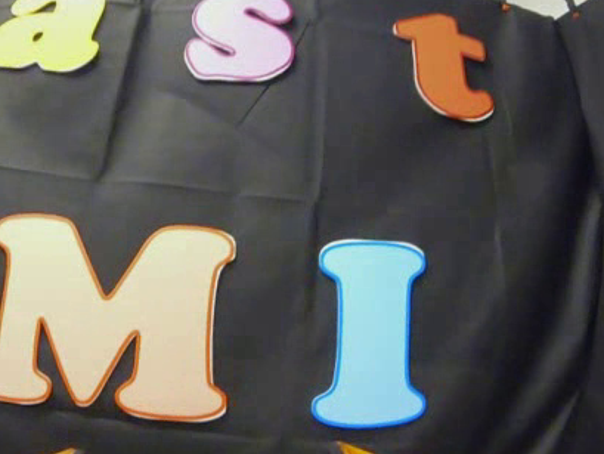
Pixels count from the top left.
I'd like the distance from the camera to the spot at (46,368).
53.3cm from the camera.

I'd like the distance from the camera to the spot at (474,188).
74.0cm from the camera.

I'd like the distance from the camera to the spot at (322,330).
62.4cm from the camera.

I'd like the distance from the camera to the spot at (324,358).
61.6cm from the camera.

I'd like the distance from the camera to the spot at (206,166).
65.5cm from the camera.

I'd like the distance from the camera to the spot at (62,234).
57.9cm from the camera.

